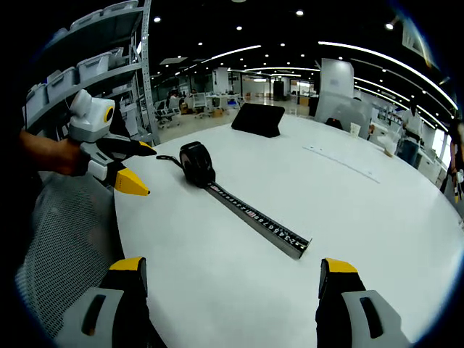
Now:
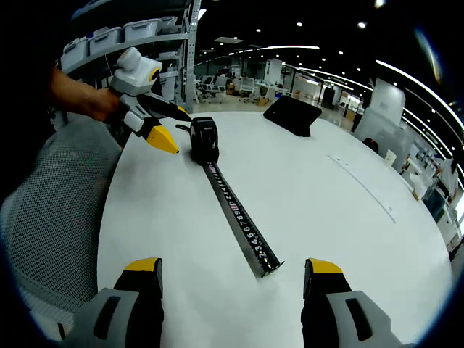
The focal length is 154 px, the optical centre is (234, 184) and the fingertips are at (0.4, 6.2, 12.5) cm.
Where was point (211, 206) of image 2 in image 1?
[230, 220]
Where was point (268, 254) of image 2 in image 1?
[297, 238]
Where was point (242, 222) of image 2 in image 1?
[265, 223]
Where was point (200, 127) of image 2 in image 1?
[193, 153]
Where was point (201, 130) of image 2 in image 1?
[195, 156]
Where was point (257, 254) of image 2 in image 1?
[289, 242]
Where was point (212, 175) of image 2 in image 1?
[218, 193]
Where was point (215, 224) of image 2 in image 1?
[240, 234]
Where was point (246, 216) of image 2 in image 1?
[265, 217]
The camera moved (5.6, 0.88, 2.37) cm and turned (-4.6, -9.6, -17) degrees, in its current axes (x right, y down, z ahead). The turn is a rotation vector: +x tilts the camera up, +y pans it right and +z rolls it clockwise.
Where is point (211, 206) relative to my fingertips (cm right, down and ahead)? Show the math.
Same point in image 1: (230, 220)
Lens distortion: small
Without the rotation = (230, 220) rotated by (4.6, 9.6, 17) degrees = (247, 209)
Disparity in x = 247 - 211 = 36 px
Pixels from centre = 247 - 234 = 13 px
Depth = (focal length * move right - pixels from centre * move ahead) / disparity = (154 * 5.6 - 13 * 2.37) / 36 = (862.4 - 30.81) / 36 = 831.59 / 36 = 23.1 cm
Right of the camera = (x - centre x) * depth / focal length = (211 - 234) * 23.1 / 154 = -3.5 cm
Down from the camera = (y - centre y) * depth / focal length = (206 - 184) * 23.1 / 154 = 3.3 cm
From the fingertips = (right, down, depth) - fingertips = (-3.5, 3.3, 23.1) - (0.4, 6.2, 12.5) = (-3.9, -2.9, 10.6) cm
Between the fingers? no
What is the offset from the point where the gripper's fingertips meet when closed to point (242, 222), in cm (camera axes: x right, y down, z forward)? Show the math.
Same point in image 1: (265, 223)
Lens distortion: small
Without the rotation = (265, 223) rotated by (4.6, 9.6, 17) degrees = (280, 223)
Disparity in x = 280 - 242 = 38 px
Pixels from centre = 280 - 234 = 46 px
Depth = (focal length * move right - pixels from centre * move ahead) / disparity = (154 * 5.6 - 46 * 2.37) / 38 = (862.4 - 109.02) / 38 = 753.38 / 38 = 19.8 cm
Right of the camera: about 1.1 cm
Down from the camera: about 5.1 cm
From the fingertips = (right, down, depth) - fingertips = (1.1, 5.1, 19.8) - (0.4, 6.2, 12.5) = (0.7, -1.1, 7.3) cm
Between the fingers? no
